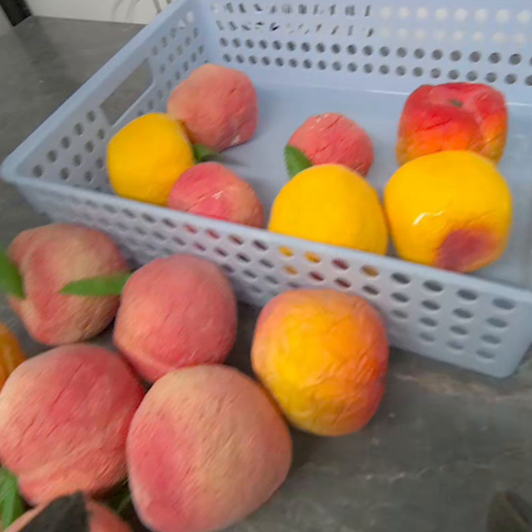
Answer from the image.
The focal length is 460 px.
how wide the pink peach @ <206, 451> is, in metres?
I'd put it at 0.069 metres.
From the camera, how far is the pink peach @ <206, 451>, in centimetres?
The pink peach @ <206, 451> sits about 18.2 centimetres away.
